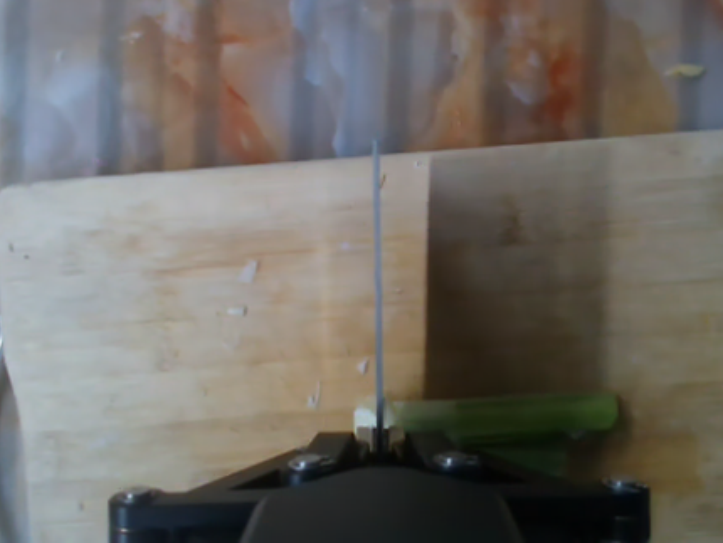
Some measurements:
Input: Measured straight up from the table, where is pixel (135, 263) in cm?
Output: 1.8 cm
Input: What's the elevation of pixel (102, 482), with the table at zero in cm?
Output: 1.7 cm
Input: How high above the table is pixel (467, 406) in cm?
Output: 2.0 cm
